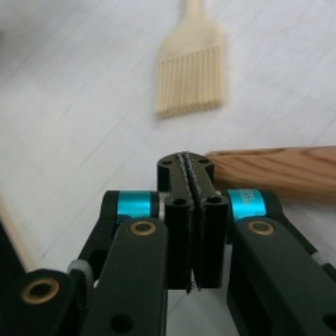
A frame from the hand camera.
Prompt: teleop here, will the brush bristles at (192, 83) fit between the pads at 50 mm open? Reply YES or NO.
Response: YES

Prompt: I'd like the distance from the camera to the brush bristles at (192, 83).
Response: 5.1 in

